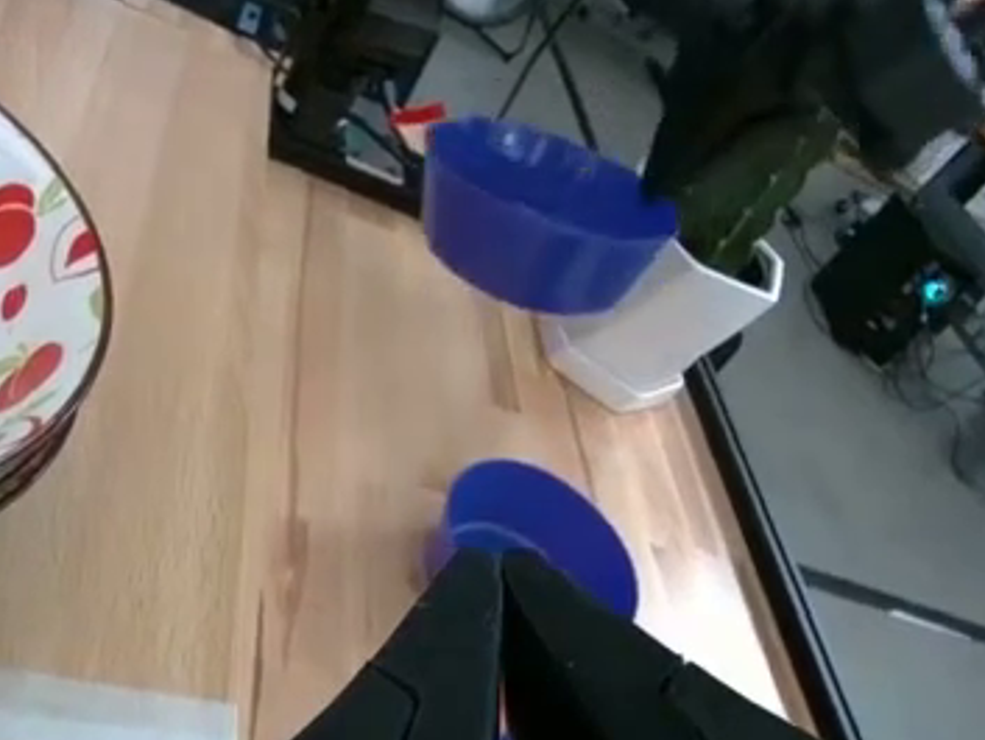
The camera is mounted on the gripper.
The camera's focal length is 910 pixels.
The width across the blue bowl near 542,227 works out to 4.1 in.
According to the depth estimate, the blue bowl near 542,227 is 14.7 in from the camera.
